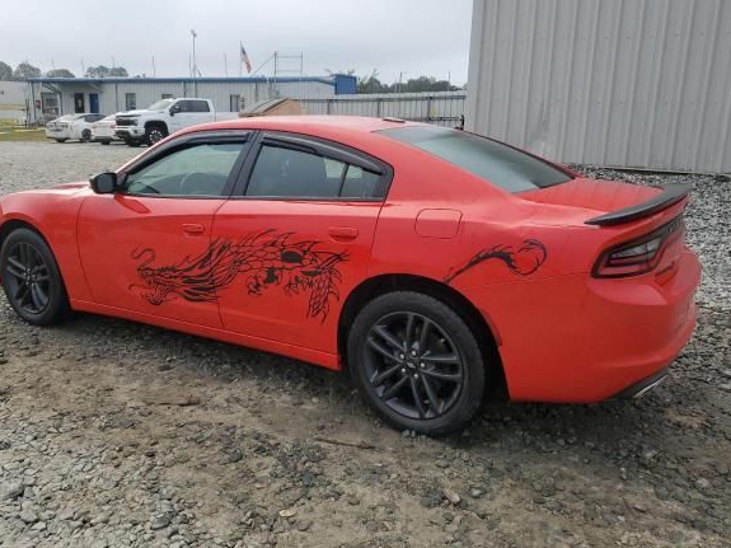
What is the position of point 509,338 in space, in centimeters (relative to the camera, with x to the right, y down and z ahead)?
(61, 28, 271)

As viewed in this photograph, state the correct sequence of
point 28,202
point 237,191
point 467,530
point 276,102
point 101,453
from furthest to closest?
point 276,102, point 28,202, point 237,191, point 101,453, point 467,530

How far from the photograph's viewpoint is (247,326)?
3470 millimetres

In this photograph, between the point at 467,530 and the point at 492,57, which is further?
the point at 492,57

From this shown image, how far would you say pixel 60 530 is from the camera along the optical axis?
2372 millimetres

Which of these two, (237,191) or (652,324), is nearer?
(652,324)

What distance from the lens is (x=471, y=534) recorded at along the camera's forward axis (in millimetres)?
2380

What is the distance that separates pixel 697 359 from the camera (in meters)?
3.88

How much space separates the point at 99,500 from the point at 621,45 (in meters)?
9.65

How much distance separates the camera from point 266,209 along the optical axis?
10.9 ft

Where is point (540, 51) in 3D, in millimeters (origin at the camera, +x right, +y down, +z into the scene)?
(2836, -3598, 10200)

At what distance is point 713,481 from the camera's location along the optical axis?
270cm

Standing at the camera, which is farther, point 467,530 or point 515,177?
point 515,177

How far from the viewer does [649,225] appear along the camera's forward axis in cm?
258

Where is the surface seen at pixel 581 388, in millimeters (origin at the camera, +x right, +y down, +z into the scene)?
(901, 477, 2653)

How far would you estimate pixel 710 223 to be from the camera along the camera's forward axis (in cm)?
715

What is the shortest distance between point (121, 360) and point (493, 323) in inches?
96.0

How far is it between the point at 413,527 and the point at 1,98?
85.8 meters

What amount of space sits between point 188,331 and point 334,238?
127cm

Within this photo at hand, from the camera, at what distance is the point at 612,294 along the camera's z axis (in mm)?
2511

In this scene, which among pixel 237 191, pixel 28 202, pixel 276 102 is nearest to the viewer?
pixel 237 191

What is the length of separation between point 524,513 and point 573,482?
33cm

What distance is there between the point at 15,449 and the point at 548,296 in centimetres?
248
